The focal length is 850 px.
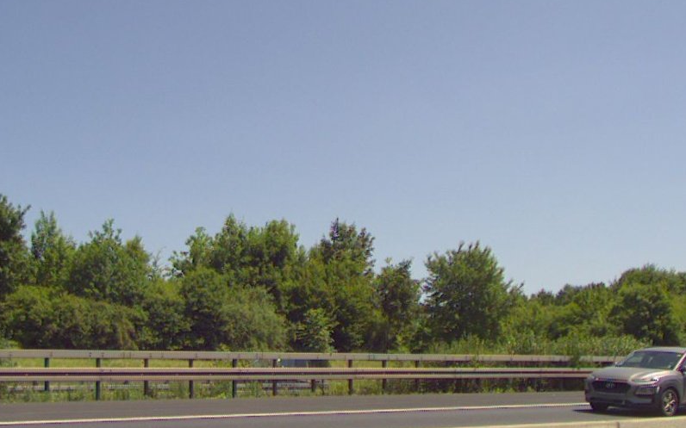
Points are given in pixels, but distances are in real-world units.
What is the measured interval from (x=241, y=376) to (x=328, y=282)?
2796cm

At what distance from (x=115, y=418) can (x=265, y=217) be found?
40.6m

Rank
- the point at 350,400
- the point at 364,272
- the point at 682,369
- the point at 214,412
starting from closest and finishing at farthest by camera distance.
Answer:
the point at 214,412, the point at 350,400, the point at 682,369, the point at 364,272

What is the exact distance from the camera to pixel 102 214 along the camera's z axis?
153 ft

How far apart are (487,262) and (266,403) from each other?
42.9 metres

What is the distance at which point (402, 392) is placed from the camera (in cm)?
2299

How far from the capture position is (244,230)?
174 feet

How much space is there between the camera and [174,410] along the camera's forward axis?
616 inches

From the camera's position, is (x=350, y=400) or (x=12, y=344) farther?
(x=350, y=400)

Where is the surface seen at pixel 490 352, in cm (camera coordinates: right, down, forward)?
(468, 436, 2865)

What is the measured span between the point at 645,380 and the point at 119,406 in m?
12.9

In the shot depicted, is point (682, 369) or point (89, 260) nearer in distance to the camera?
point (682, 369)

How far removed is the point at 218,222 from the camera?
5769cm

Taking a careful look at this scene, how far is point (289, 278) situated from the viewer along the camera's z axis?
5159cm

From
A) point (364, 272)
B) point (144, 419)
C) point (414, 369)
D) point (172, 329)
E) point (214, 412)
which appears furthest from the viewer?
point (364, 272)

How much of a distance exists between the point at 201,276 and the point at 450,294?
19.4m

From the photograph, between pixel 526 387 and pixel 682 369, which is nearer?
pixel 682 369

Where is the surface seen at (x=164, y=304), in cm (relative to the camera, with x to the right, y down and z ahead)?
(-954, 457, 4468)

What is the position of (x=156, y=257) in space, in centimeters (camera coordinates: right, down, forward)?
(-1123, 245, 5072)

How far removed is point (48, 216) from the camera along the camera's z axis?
60495mm

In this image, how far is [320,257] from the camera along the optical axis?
58.0 m

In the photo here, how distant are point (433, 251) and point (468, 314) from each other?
5.02m

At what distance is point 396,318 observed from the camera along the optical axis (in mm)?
58755
